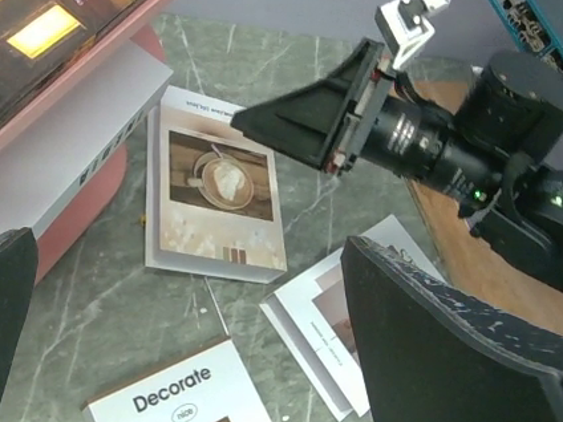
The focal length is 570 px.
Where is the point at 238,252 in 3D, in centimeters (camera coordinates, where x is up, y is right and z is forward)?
(-4.5, -4.9, 63.0)

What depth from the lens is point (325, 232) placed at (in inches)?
30.12

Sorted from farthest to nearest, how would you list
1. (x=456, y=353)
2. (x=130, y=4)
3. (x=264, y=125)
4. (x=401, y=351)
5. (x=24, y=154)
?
(x=264, y=125) > (x=24, y=154) > (x=130, y=4) > (x=401, y=351) > (x=456, y=353)

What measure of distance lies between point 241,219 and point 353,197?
8.71 inches

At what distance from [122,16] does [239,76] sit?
0.544m

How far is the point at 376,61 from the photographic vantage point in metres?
0.423

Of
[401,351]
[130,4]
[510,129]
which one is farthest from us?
[510,129]

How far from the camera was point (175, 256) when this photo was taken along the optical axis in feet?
1.958

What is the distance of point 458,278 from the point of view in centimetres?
81.6

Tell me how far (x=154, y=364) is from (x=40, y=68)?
40.8 centimetres

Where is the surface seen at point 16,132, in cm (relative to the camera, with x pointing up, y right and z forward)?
(3.7, -12.5, 25.5)

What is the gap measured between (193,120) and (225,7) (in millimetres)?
254

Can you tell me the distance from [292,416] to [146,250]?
23.7cm

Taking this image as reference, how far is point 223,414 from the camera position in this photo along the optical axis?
0.554m

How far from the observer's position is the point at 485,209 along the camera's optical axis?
44.9 centimetres

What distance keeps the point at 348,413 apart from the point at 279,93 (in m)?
0.445

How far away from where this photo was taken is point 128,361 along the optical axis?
1.897 ft

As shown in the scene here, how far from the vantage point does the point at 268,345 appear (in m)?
0.657

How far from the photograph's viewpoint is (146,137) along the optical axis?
708 millimetres

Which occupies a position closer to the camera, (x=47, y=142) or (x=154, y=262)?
(x=47, y=142)

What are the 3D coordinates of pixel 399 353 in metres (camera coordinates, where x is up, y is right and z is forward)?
(-0.026, 0.021, 0.111)

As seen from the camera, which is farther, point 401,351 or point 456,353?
point 401,351
